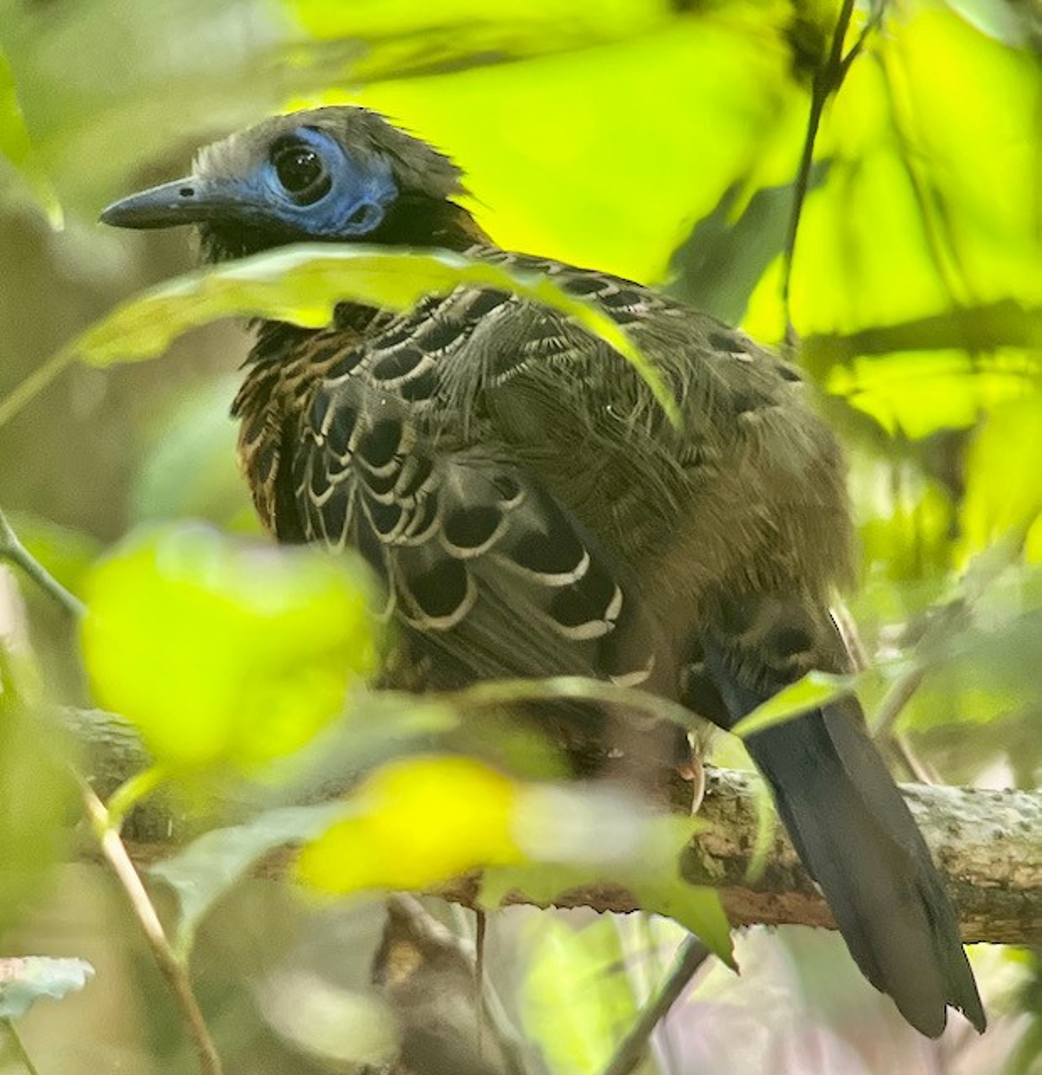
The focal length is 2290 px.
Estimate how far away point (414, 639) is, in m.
0.386
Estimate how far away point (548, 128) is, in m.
0.356
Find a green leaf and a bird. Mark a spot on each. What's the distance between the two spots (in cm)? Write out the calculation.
Green leaf: at (323, 289), depth ≈ 25.9 cm
Bird: at (572, 496), depth ≈ 38.6 cm
Offset across the image ≈ 3.7 cm
Depth offset = 38.6 - 25.9 = 12.7 cm
Straight-line distance = √(offset across the image² + depth offset²) = √(3.7² + 12.7²) = 13.2 cm
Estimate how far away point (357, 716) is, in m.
0.263
